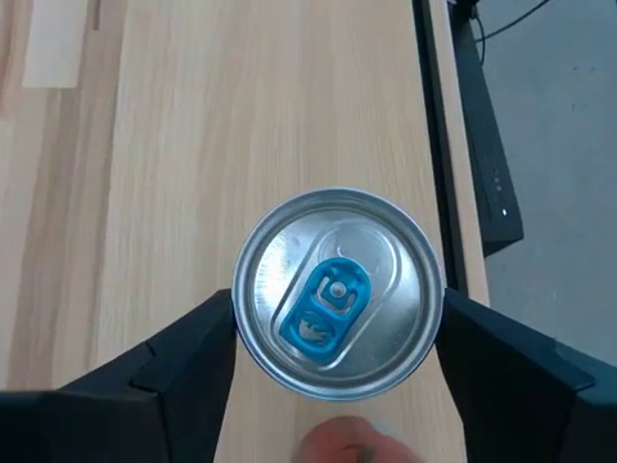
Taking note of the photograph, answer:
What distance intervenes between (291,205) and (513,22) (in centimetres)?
157.6

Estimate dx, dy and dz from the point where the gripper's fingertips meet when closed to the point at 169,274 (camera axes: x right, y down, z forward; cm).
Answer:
(-8.8, 0.5, 12.7)

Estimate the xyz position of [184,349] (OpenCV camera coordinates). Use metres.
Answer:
(-0.021, 0.020, 0.072)

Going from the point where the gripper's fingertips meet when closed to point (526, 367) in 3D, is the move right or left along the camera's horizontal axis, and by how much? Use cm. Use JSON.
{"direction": "right", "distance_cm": 2.7}

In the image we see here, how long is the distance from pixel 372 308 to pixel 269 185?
0.161 meters

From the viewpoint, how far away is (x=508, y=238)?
669 millimetres

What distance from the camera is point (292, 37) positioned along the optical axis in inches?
10.97

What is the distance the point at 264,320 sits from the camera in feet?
0.336

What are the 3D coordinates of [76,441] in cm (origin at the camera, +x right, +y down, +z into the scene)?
(-2.3, 2.1, 4.1)

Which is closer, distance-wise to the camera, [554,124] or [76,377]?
[76,377]

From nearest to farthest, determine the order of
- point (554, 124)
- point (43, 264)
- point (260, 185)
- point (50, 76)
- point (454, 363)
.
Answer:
1. point (454, 363)
2. point (260, 185)
3. point (43, 264)
4. point (50, 76)
5. point (554, 124)

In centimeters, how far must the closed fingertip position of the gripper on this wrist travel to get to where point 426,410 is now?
15.0

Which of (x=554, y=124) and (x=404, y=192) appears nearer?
(x=404, y=192)

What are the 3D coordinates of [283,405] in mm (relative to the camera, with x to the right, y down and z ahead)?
(-13, 93, 222)

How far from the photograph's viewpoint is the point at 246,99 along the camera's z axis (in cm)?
26.6

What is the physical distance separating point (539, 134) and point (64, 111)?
1.314 metres

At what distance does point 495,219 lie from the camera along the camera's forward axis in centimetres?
67.6

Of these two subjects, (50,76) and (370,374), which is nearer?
(370,374)

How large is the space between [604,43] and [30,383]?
1732mm

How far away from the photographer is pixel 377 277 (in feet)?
0.345

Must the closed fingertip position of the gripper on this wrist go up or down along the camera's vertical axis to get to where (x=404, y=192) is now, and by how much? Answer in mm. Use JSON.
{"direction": "up", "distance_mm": 43}

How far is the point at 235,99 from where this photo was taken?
26.5 centimetres

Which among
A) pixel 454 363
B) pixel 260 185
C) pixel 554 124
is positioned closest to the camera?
pixel 454 363

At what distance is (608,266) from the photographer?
3.840 ft

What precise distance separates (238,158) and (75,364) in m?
0.169

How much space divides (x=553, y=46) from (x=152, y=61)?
1477 millimetres

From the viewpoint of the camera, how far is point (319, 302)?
10.2 cm
